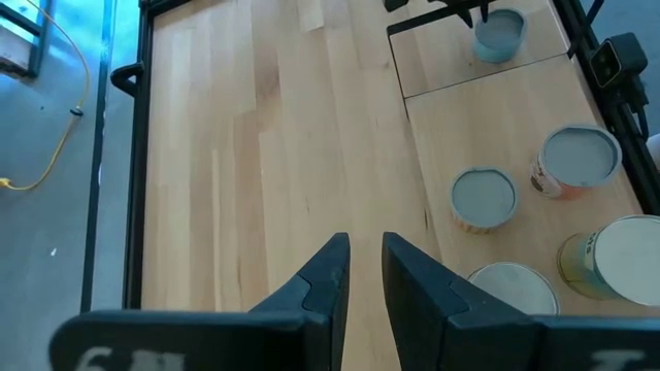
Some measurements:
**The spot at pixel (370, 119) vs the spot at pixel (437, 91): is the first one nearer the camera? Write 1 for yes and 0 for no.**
0

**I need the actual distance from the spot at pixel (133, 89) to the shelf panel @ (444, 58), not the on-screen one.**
approx. 60.9 centimeters

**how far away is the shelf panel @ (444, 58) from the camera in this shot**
approx. 49.5 centimeters

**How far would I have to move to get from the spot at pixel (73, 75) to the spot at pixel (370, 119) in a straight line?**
approx. 263.4 centimeters

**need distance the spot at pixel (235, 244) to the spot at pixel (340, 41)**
approx. 37.9 centimeters

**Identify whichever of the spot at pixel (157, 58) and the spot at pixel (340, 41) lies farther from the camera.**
the spot at pixel (157, 58)

